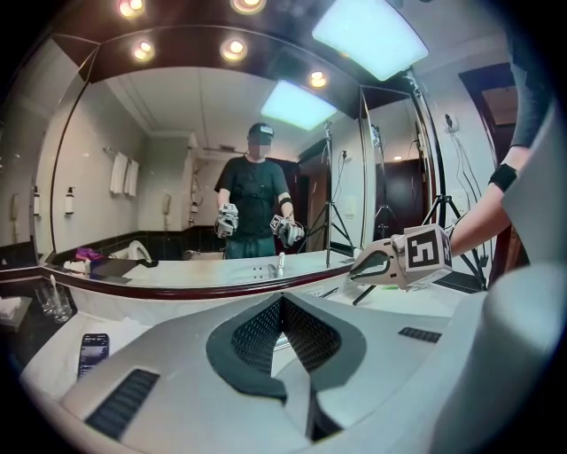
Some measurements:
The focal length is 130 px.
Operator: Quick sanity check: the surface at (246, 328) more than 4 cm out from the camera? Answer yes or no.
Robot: Yes
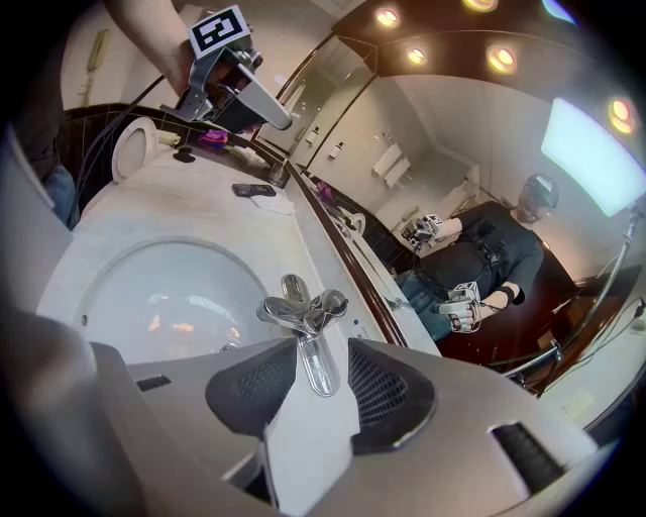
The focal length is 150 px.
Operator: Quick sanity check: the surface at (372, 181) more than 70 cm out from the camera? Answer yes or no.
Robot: Yes
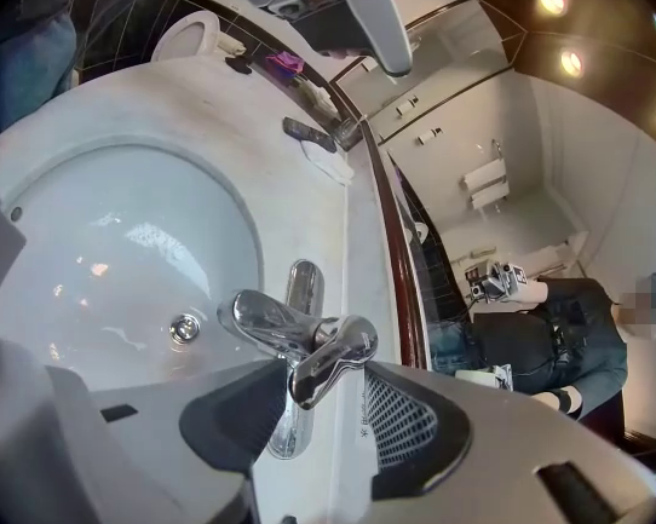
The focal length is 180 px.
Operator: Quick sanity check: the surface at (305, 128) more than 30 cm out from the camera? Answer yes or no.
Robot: Yes
